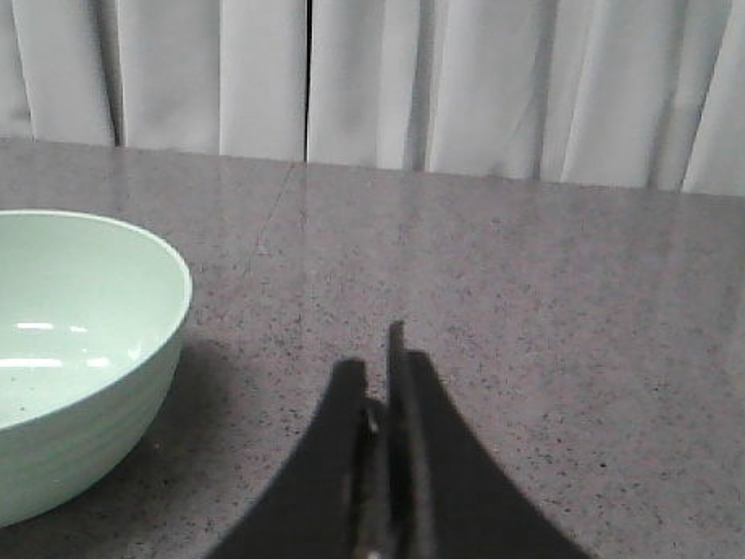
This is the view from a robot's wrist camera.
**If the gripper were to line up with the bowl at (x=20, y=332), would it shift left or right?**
left

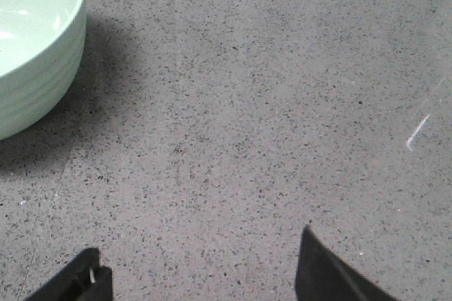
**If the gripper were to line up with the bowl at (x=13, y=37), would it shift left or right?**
left

